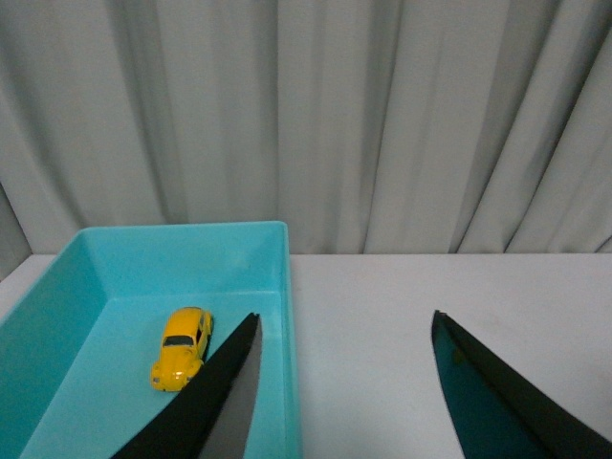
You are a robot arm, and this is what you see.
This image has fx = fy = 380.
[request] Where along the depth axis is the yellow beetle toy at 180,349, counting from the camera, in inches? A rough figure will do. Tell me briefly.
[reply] Maybe 15 inches.
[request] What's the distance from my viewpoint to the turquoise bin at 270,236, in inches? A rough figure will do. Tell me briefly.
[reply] About 18 inches.
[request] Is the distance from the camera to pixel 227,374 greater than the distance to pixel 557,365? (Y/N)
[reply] N
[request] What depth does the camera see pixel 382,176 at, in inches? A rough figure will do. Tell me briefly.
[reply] Somewhere near 20 inches.
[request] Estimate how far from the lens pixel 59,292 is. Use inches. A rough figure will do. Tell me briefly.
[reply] Approximately 15 inches.
